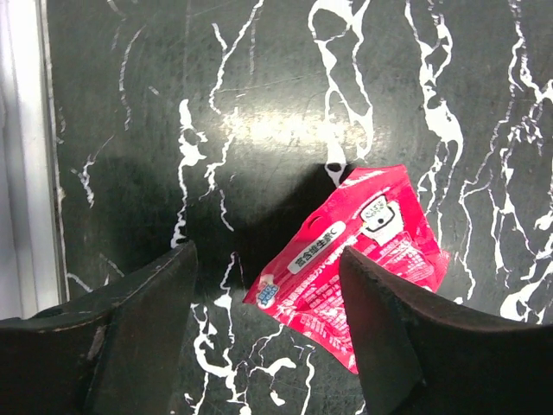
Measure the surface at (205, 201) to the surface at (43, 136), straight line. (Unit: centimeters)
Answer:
Roughly 6.6 centimeters.
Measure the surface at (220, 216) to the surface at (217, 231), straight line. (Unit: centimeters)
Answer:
Roughly 0.7 centimeters.
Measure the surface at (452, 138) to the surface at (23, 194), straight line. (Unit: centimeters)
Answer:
Roughly 19.8 centimeters.
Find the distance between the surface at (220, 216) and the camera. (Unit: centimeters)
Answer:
It's roughly 15.1 centimeters from the lens.
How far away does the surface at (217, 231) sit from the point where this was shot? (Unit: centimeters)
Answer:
I'd say 15.2 centimeters.
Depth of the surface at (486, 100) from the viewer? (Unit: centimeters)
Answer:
It's roughly 17.6 centimeters from the lens.
